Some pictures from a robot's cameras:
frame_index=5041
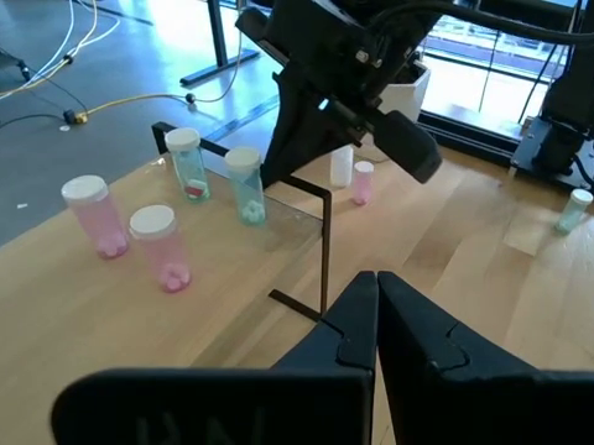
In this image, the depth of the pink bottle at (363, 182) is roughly fifty-seven centimetres.
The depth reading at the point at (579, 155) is sixty-three centimetres.
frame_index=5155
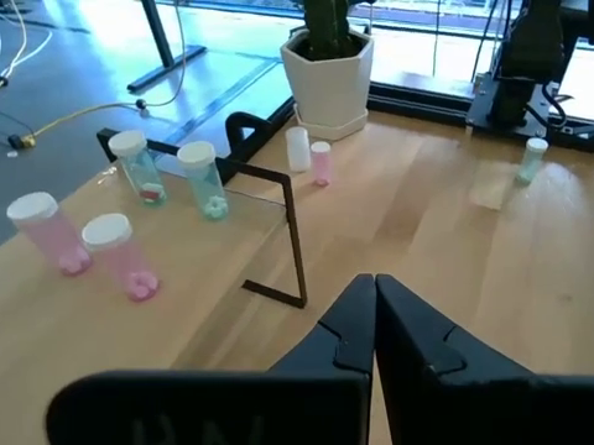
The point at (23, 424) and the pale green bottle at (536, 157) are sixty centimetres apart.
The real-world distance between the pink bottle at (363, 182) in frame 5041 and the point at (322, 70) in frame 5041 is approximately thirty-two centimetres.
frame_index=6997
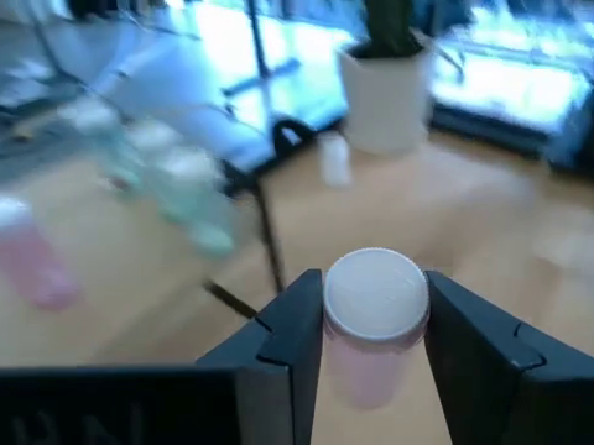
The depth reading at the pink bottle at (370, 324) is nine centimetres.
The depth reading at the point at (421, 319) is nine centimetres.
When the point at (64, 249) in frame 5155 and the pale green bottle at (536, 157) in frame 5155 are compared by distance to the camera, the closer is the point at (64, 249) in frame 5155.
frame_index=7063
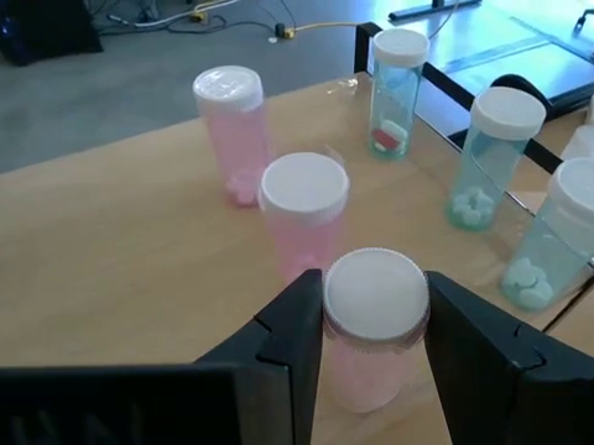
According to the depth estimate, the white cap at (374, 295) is ten centimetres from the camera.
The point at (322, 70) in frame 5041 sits twenty-seven centimetres from the camera.
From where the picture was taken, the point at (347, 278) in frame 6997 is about ten centimetres away.
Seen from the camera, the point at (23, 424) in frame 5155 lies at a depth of twenty-four centimetres.
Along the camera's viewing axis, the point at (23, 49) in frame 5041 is three hundred twenty-nine centimetres out.
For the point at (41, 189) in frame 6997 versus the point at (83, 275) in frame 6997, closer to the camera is the point at (83, 275) in frame 6997.
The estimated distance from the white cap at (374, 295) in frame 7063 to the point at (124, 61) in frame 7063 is two hundred sixty-two centimetres.
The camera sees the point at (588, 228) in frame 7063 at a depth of twelve centimetres.
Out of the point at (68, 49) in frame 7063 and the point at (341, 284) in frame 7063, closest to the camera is the point at (341, 284) in frame 7063.
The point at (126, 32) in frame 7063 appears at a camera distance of two hundred fifty-eight centimetres.
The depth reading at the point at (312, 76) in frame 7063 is two hundred seventeen centimetres.
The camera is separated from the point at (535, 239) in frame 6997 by forty-three centimetres.
